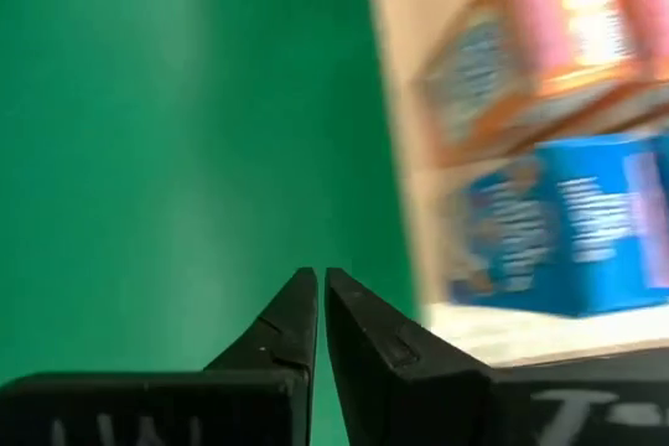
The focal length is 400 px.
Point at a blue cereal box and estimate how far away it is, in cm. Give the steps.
Location: (566, 253)
Opposite edges: (546, 142), (573, 315)
Size in the image = √((573 - 546)² + (315 - 142)²) = 175 px
Physical size ≈ 7.4 cm
Depth = focal length × physical size / size in the image = 400 × 7.4 / 175 = 16.9 cm
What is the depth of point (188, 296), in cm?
29.2
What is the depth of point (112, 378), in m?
0.04
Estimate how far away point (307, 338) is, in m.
0.07
